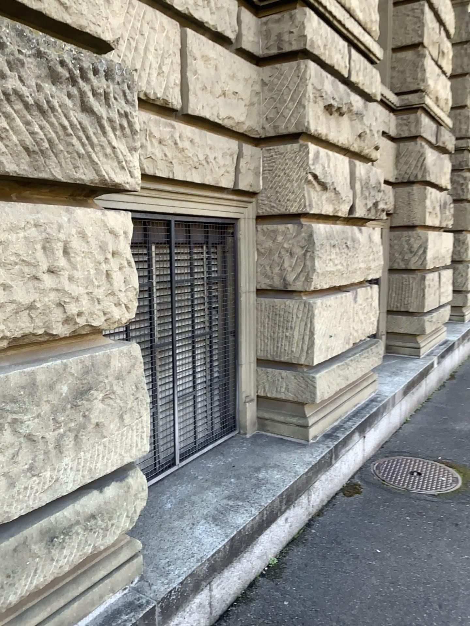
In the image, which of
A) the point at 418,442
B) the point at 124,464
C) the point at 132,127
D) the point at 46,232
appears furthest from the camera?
the point at 418,442

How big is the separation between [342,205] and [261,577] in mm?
2479

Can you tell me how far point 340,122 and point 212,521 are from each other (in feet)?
9.16

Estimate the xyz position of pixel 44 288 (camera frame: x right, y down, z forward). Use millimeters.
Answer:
(-583, -54, 1597)

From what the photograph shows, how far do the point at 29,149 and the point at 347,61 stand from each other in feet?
9.99

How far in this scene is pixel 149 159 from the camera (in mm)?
2473

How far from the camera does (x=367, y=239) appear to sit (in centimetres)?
405

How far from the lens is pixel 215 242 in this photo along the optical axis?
339 cm

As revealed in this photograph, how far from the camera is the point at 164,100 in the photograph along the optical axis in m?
2.55

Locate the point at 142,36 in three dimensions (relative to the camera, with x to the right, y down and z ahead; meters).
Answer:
(-0.40, -1.16, 2.24)

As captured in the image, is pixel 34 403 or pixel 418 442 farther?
pixel 418 442

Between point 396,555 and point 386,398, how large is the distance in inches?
71.9

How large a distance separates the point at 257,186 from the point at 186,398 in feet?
4.80

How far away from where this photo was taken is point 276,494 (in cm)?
283

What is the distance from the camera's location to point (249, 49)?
3.25 metres

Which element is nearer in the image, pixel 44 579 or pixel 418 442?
pixel 44 579

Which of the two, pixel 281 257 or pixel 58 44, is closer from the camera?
pixel 58 44

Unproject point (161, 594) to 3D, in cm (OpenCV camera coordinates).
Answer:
(-28, 113, 205)

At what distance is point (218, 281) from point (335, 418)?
4.44 feet

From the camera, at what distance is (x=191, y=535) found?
7.89ft

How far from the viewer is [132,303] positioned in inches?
76.5

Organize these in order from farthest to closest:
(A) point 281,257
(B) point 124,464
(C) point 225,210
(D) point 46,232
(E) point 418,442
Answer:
1. (E) point 418,442
2. (A) point 281,257
3. (C) point 225,210
4. (B) point 124,464
5. (D) point 46,232

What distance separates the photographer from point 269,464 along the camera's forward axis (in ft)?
10.4
